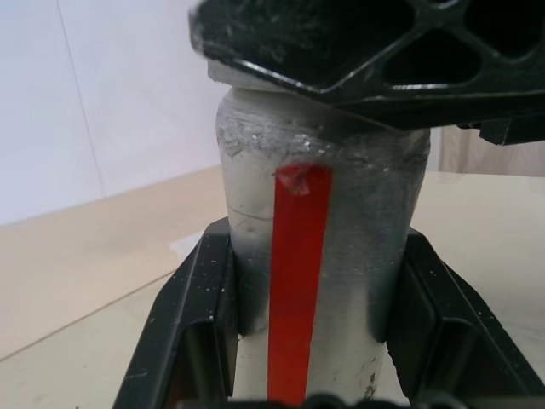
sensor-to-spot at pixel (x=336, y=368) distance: 77 mm
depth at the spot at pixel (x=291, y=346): 73 mm
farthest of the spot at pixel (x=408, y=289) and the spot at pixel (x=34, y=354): the spot at pixel (x=34, y=354)
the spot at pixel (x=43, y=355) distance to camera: 240 mm
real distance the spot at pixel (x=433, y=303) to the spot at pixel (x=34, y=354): 287 mm
